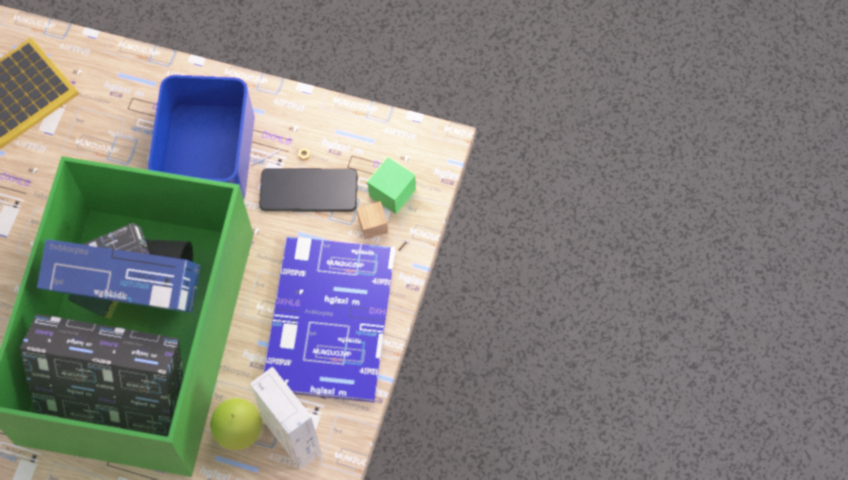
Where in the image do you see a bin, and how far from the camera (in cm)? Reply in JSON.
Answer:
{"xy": [203, 129], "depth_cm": 238.9}

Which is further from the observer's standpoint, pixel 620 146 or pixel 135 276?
pixel 620 146

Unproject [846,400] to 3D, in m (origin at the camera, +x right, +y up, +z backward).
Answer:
(0.781, -0.297, -2.851)

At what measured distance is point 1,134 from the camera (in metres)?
2.38

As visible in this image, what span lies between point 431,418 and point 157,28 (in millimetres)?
1021

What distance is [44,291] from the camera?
2.19m

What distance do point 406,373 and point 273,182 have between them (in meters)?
0.67

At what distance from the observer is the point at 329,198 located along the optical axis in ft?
7.65

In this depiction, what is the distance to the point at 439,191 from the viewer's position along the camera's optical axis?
234.1 cm

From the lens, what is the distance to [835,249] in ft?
9.76

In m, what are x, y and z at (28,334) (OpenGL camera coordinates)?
(-0.534, -0.128, -2.080)

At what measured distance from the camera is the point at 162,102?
7.634 feet

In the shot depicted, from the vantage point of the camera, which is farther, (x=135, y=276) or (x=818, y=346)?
(x=818, y=346)

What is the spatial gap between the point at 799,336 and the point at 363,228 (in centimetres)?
103.2

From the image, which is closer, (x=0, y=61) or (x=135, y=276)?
(x=135, y=276)

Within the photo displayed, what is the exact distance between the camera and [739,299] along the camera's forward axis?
2.94m

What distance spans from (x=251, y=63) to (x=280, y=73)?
6.5 cm

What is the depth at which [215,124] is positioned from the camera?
7.848 feet
